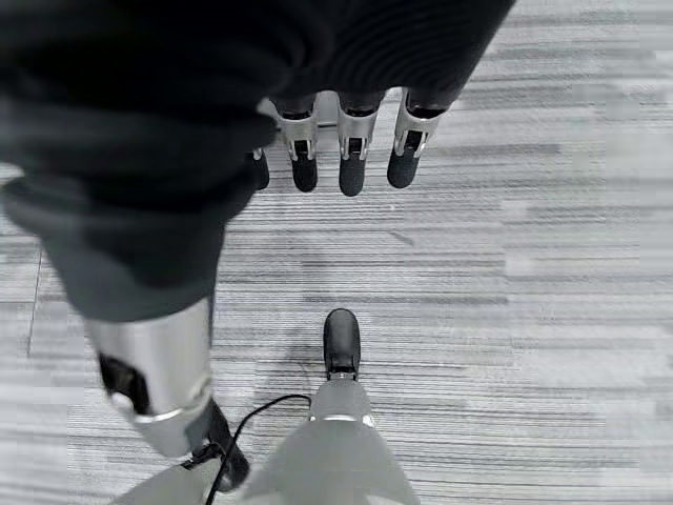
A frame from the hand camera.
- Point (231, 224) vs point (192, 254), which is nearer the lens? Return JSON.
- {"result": "point (192, 254)"}
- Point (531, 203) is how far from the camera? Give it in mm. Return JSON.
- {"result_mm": 616}
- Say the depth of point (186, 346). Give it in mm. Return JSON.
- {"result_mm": 86}
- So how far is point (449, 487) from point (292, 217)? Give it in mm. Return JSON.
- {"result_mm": 564}
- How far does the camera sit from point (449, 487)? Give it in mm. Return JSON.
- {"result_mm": 587}
